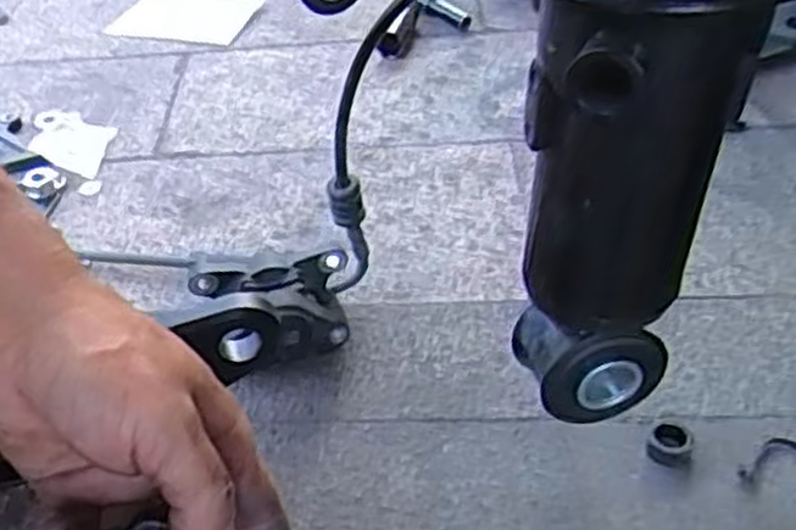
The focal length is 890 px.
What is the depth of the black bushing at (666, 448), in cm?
49.4
